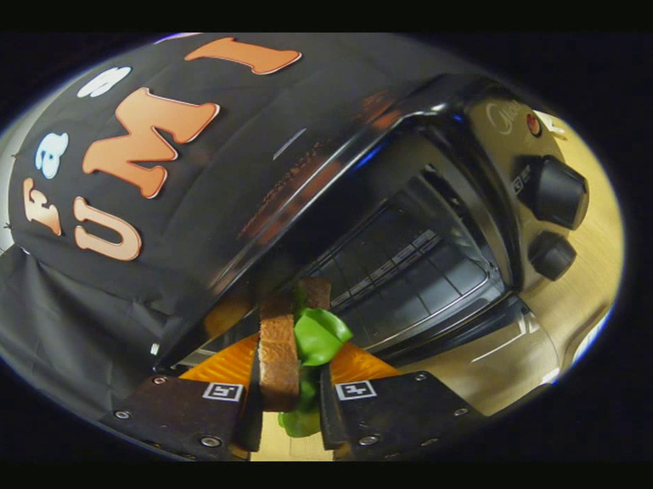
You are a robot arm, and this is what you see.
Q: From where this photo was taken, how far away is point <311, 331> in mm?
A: 98 millimeters.
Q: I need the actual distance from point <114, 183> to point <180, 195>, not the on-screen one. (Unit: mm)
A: 232 millimeters.
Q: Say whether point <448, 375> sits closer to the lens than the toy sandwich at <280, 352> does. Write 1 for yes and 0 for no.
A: 0
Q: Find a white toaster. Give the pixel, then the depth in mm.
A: I can't tell, because I don't see any white toaster.
